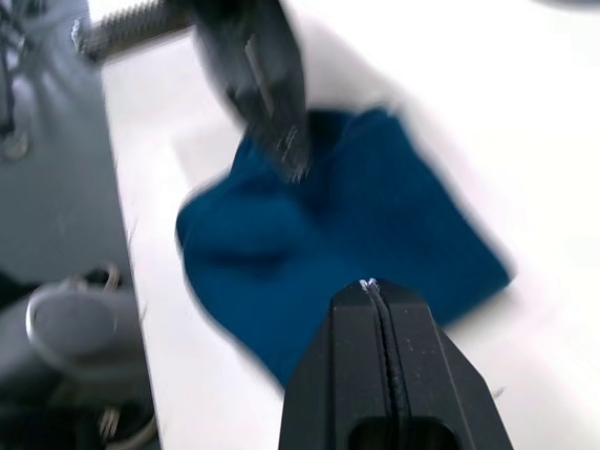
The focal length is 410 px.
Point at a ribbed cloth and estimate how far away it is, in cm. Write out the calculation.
Pixel: (271, 247)
Endpoints: (221, 324), (430, 172)
Span in pixels = √((430 − 221)² + (324 − 172)²) = 258 px
Physical span ≈ 9.4 cm
Depth = focal length × physical span / span in pixels = 410 × 9.4 / 258 = 14.9 cm
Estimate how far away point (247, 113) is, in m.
0.133
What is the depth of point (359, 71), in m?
0.219
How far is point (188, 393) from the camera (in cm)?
13.9
